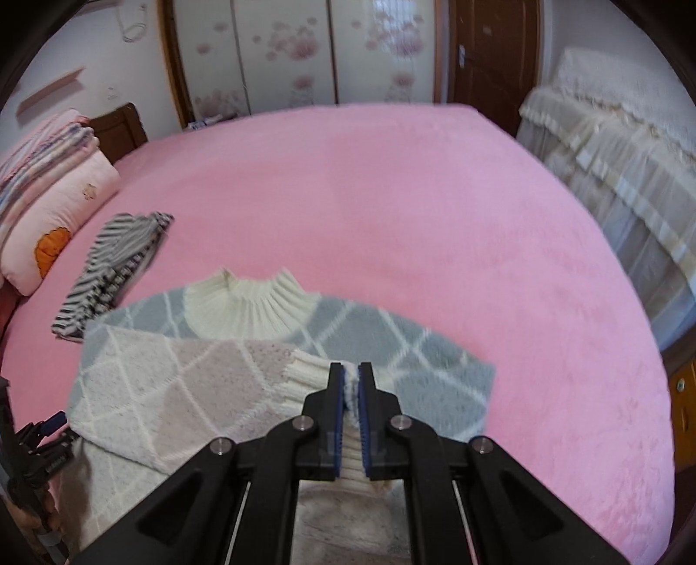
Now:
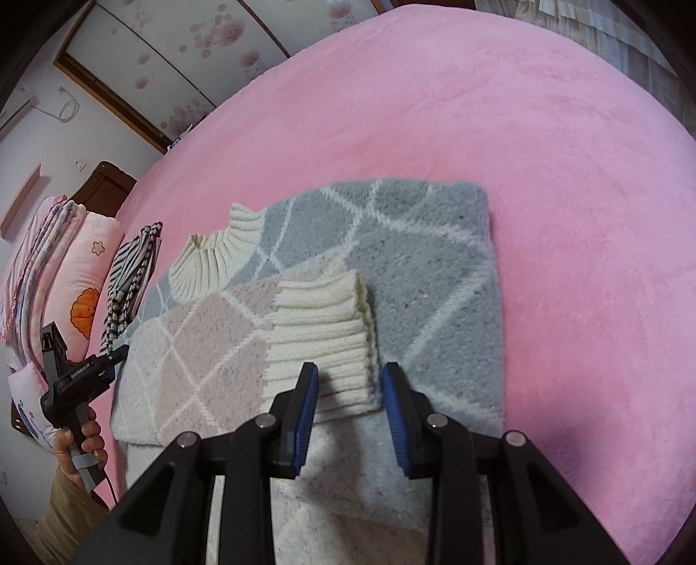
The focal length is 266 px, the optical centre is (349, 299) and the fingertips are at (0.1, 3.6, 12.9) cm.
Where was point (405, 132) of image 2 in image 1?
[448, 283]
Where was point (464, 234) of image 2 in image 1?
[482, 398]
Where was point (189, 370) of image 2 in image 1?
[206, 413]
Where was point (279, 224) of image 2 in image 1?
[330, 317]
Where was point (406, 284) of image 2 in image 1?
[436, 414]
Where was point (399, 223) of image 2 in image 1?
[442, 373]
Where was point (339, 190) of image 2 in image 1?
[396, 321]
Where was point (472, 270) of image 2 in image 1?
[479, 419]
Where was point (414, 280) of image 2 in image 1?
[443, 413]
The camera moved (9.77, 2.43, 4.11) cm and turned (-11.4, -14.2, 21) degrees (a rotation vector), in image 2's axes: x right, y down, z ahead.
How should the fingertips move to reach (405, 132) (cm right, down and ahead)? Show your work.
Same point in image 1: (448, 283)
Lens distortion: large, but it mostly cancels out here
Corrected for the turn = (448, 283) rotated by (11.4, 14.2, -21) degrees = (513, 168)
Parallax in x = 513 - 405 = 108 px
Pixels from centre = 513 - 349 = 164 px
Depth = (focal length * move right - pixels from centre * move ahead) / parallax = (266 * 9.77 - 164 * 4.11) / 108 = (2598.82 - 674.04) / 108 = 1924.78 / 108 = 17.8 cm
Right of the camera ~ 4.5 cm
Down from the camera ~ -13.3 cm
Offset = (right, down, depth) - fingertips = (4.5, -13.3, 17.8) - (0.1, 3.6, 12.9) = (4.4, -16.9, 4.9) cm
Would closing now pinch that exact spot? no
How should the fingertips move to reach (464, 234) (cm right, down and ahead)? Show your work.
Same point in image 1: (482, 398)
Lens distortion: too large to triangulate
Estimated depth ~ 11.4 cm
Right of the camera ~ 5.4 cm
Down from the camera ~ -3.0 cm
Offset = (right, down, depth) - fingertips = (5.4, -3.0, 11.4) - (0.1, 3.6, 12.9) = (5.3, -6.6, -1.5) cm
Would closing now pinch that exact spot? no
